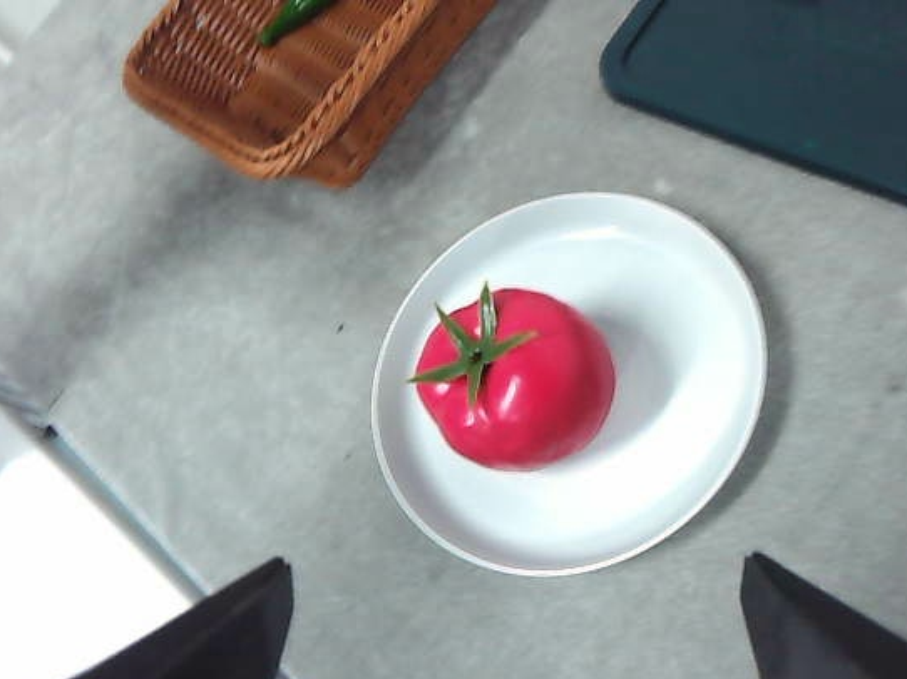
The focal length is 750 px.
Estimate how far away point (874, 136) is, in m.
0.341
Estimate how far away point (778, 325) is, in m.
0.332
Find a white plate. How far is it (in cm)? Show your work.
Location: (668, 296)
Opposite edges: (422, 529), (714, 238)
Size in the image = √((714 − 422)² + (529 − 238)²) = 412 px
Real size ≈ 18.5 cm
Depth = focal length × real size ÷ size in the image = 750 × 18.5 ÷ 412 = 33.7 cm
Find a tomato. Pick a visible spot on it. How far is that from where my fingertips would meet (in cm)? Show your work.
Where the fingertips would meet: at (523, 580), depth ≈ 12.3 cm
Tomato: at (516, 372), depth ≈ 29.1 cm
Ahead = object depth − fingertip depth = 29.1 − 12.3 = 16.8 cm
Right of the fingertips ≈ -0.1 cm
Down from the fingertips ≈ -4.0 cm
Total distance = √(ahead² + right² + down²) = √(16.8² + (-0.1)² + (-4.0)²) = 17.3 cm
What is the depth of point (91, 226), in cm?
54.2
